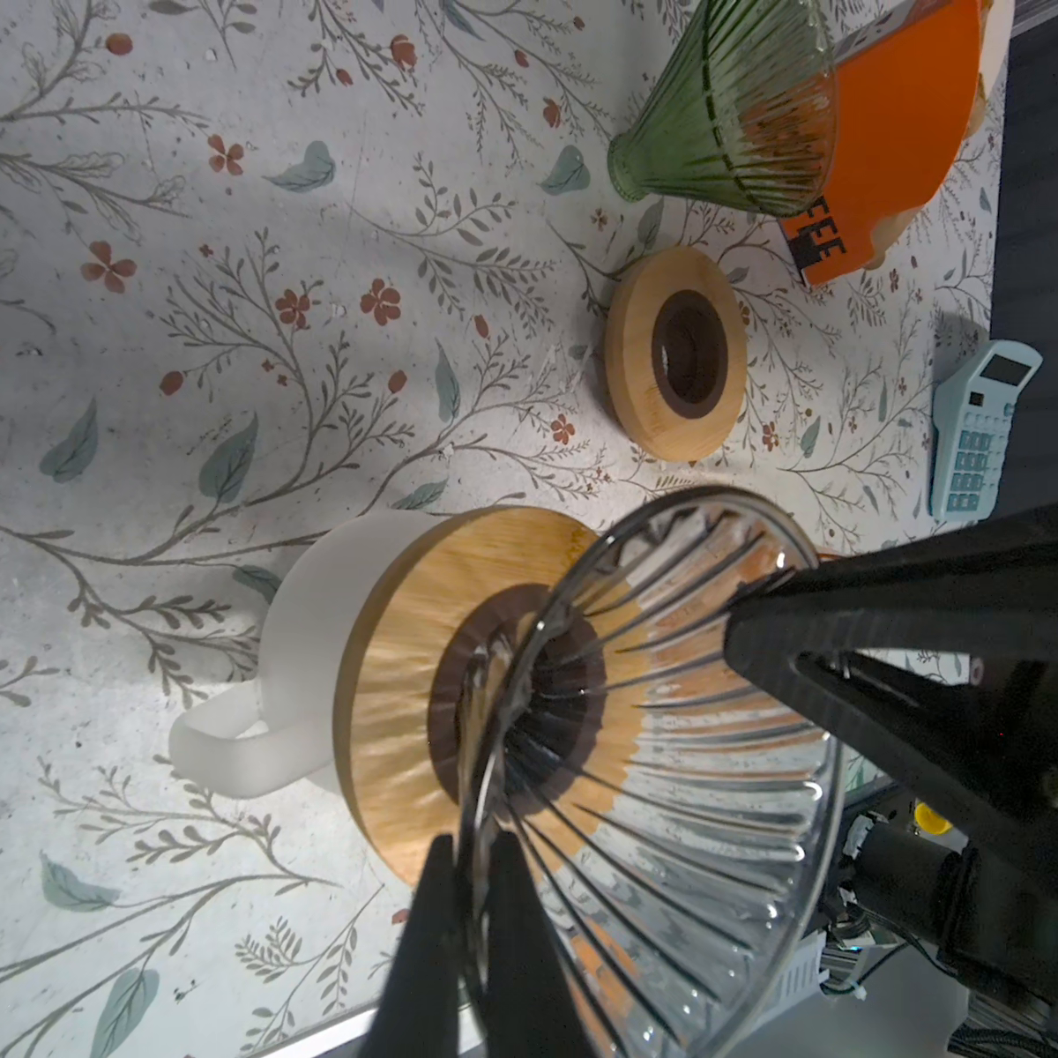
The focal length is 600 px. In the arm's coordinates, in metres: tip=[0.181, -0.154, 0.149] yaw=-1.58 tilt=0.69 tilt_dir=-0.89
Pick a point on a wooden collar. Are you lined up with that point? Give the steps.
Wooden collar: pixel (404, 660)
Where the gripper would land if lowered straight down: (351, 762)
Error right in the picture ~ 0.014 m
Error up in the picture ~ 0.019 m
Picture right, in the arm's axes = (cos(yaw), sin(yaw)) = (cos(-1.58), sin(-1.58)) = (-0.009, -1.000)
Picture up, in the arm's axes = (-sin(yaw), cos(yaw)) = (1.000, -0.009)
Move = error right * picture right + error up * picture up = 0.014 * (-0.009, -1.000) + 0.019 * (1.000, -0.009) = (0.019, -0.014) m
New position = tip + move = (0.181, -0.154) + (0.019, -0.014) = (0.200, -0.168) m
Distance to move = sqrt(0.019**2 + (-0.014)**2) = 0.024 m
Lined up (within 0.02 m)? 0.024 >= 0.02, so no
